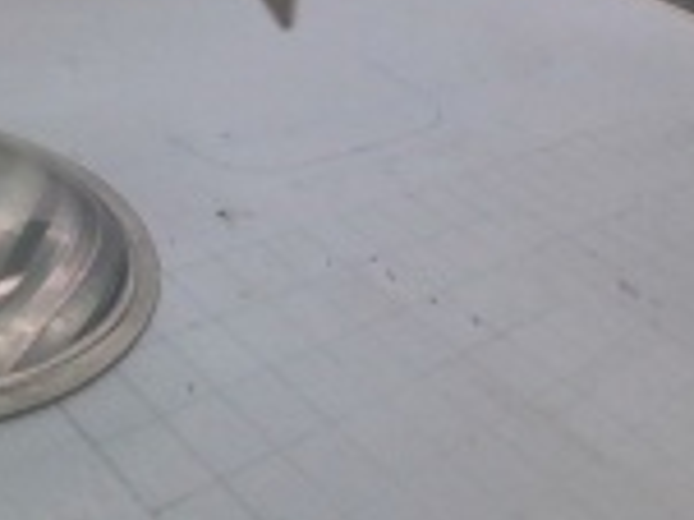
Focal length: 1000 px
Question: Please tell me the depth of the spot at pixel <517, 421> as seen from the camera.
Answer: Around 292mm.

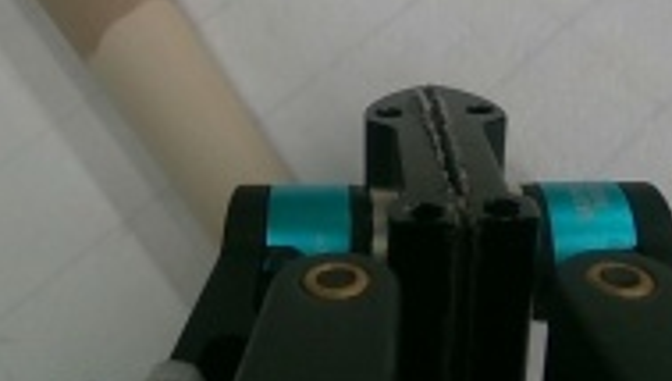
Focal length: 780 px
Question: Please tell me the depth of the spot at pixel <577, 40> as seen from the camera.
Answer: Around 118mm.

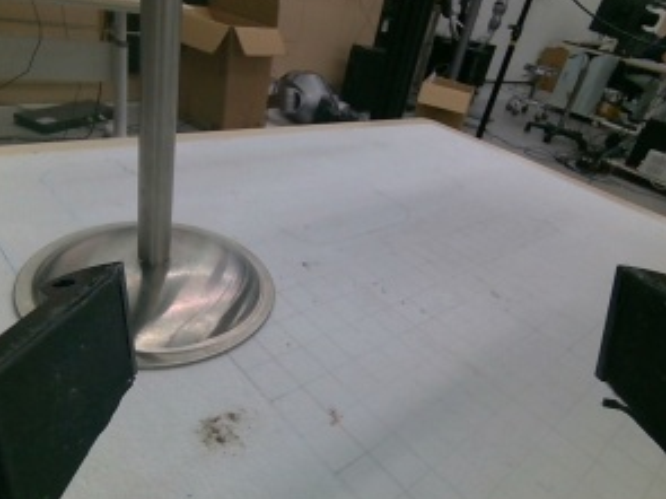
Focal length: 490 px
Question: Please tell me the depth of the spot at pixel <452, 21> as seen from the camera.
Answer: Around 3415mm.

